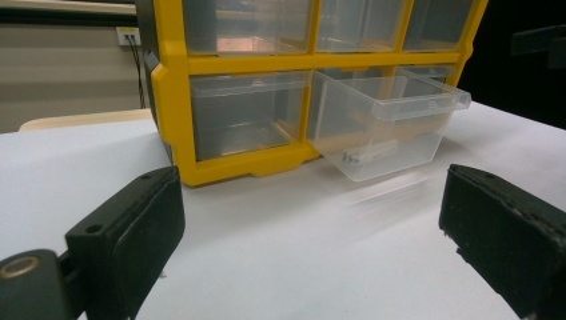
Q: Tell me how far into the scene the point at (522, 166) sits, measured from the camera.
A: 0.38 metres
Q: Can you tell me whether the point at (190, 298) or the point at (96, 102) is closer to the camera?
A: The point at (190, 298)
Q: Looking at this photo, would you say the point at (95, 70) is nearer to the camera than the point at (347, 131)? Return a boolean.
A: False
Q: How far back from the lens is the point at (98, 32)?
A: 1.22 metres
